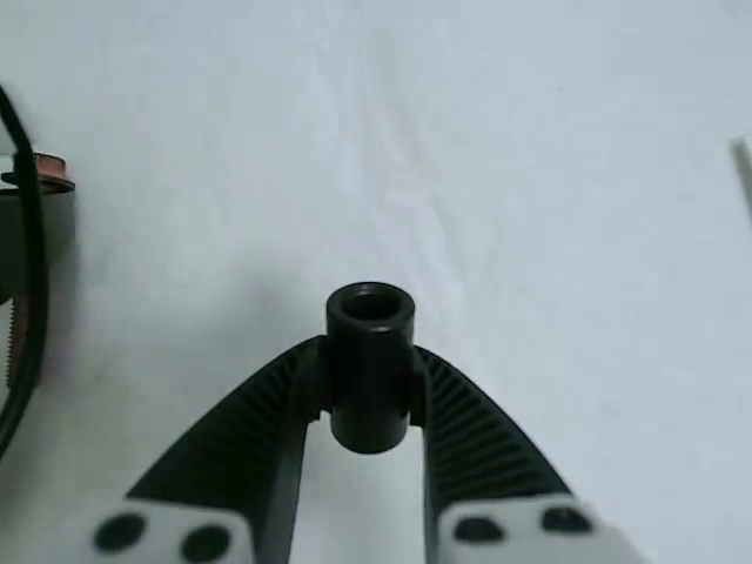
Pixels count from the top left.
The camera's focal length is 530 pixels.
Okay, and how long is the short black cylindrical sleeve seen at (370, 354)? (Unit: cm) 4.2 cm, roughly.
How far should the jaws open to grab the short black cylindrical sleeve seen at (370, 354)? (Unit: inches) It's about 0.9 in across.
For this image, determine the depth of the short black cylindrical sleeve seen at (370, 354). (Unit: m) 0.114 m, roughly.
